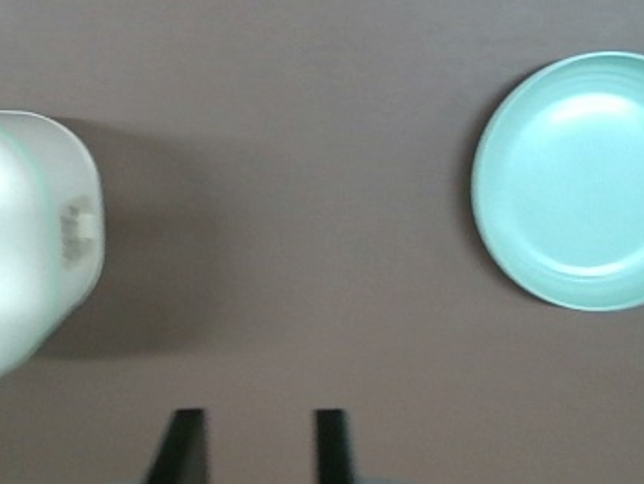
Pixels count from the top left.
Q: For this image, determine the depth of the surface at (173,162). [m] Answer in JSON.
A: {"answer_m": 0.552}
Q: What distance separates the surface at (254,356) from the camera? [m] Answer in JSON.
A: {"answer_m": 0.584}
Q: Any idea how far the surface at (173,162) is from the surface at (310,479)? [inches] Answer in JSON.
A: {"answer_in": 11.2}
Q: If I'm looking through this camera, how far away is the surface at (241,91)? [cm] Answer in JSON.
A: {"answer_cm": 54.1}
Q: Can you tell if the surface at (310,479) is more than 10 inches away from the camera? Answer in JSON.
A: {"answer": true}
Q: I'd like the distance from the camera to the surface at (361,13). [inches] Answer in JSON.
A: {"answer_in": 20.9}
